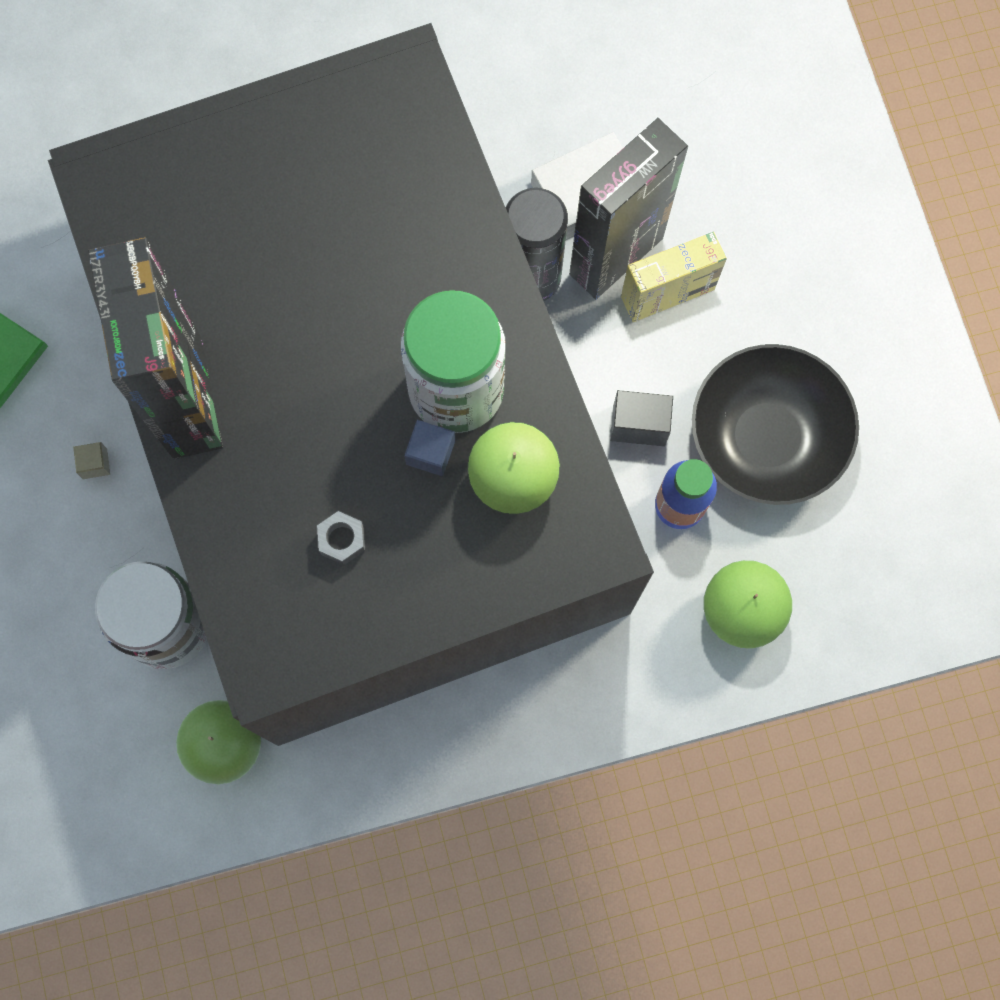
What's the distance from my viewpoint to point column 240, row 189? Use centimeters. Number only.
117.8
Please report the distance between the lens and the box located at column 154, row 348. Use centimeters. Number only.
94.8
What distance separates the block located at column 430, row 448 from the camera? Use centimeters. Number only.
110.1
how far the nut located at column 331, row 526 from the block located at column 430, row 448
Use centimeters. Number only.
9.2
